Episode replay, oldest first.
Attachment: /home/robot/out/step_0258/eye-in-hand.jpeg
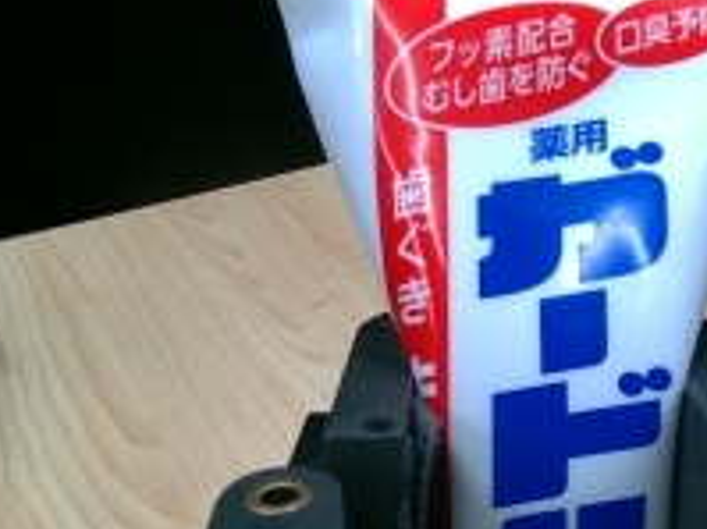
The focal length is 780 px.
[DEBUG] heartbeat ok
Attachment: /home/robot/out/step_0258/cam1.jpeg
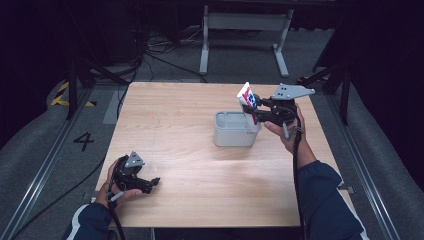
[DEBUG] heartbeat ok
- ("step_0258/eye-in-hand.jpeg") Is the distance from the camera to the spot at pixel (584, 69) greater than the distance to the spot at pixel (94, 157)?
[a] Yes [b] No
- b
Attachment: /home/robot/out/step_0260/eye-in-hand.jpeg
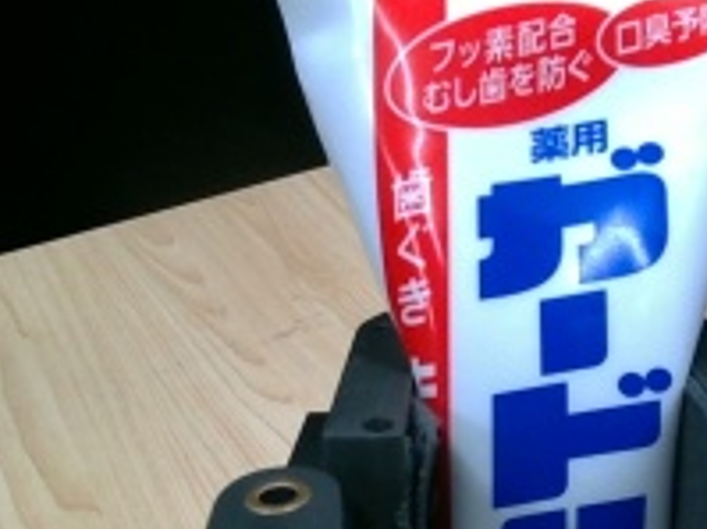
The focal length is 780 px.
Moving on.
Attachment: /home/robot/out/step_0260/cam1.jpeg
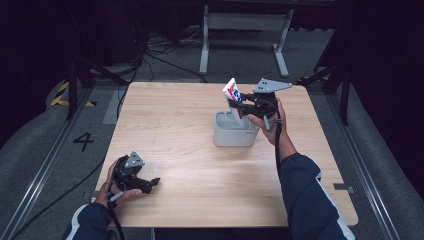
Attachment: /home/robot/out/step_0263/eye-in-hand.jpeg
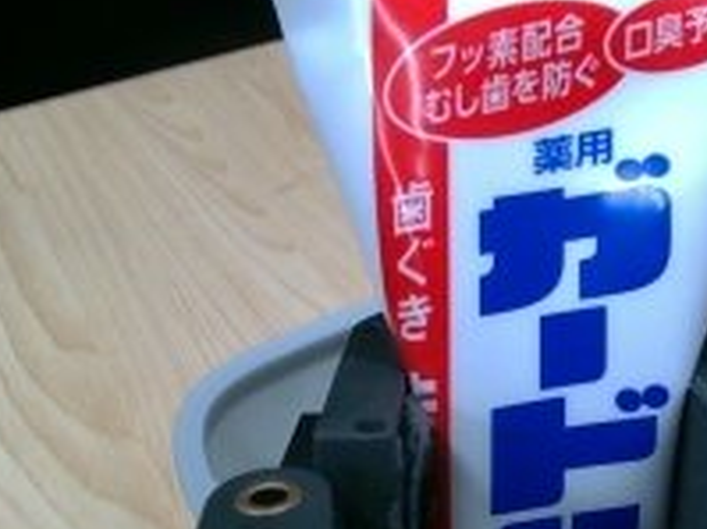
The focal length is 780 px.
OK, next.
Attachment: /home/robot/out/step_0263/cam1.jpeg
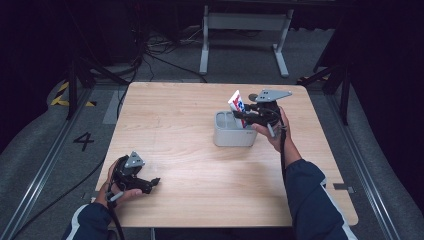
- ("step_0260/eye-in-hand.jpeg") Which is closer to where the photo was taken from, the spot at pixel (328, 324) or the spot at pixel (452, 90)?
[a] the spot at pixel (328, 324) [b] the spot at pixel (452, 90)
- b
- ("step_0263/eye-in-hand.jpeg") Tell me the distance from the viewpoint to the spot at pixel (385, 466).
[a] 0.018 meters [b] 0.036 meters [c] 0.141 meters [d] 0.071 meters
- d
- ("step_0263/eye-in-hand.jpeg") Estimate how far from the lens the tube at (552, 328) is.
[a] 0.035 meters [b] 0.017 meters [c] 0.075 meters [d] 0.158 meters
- c
